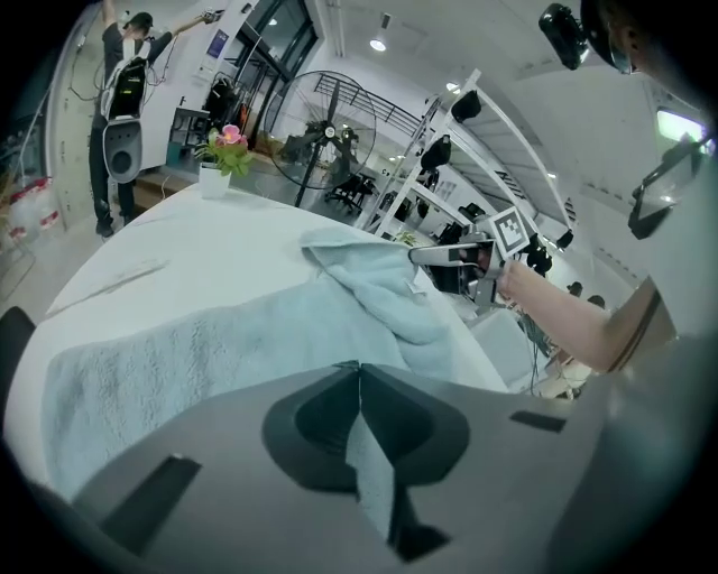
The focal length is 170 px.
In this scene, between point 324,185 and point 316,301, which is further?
point 324,185

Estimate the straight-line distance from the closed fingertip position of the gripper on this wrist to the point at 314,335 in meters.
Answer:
0.09

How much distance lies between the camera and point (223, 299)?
154mm

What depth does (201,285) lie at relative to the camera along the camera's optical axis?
149 millimetres

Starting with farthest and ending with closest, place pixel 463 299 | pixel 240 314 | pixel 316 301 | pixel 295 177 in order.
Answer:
pixel 463 299 > pixel 295 177 > pixel 316 301 > pixel 240 314

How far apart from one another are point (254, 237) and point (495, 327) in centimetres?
171.7

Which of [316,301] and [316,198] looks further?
[316,198]

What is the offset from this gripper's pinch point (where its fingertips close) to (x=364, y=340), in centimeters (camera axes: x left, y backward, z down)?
(0.1, -9.5, 1.8)

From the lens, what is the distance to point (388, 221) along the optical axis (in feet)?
3.83

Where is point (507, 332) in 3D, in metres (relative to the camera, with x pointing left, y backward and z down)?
(-1.247, -1.116, 0.414)

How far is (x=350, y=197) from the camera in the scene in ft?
8.49

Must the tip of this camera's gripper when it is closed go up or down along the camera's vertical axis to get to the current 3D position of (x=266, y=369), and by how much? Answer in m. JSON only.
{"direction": "down", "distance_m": 0.023}

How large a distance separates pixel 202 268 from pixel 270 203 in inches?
11.67

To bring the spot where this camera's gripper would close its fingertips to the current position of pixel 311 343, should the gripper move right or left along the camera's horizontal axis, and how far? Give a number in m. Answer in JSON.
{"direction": "left", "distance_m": 0.058}

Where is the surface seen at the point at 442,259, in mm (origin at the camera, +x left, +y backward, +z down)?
(-125, -236, -35)

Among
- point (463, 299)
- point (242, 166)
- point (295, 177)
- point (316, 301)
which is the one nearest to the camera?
point (316, 301)

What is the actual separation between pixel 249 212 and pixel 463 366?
51.9 cm

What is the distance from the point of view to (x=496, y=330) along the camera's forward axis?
1.19 m

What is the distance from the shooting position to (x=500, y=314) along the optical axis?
1.18 meters

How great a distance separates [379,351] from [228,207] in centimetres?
39.0

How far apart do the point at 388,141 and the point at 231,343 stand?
6584 millimetres

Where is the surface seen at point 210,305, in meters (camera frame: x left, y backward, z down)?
(0.153, -0.141, 0.023)

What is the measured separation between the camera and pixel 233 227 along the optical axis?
250 millimetres

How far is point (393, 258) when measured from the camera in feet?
0.86

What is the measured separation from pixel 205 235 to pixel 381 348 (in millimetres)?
304

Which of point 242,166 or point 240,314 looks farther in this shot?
point 242,166

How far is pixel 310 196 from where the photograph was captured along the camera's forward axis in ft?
7.30
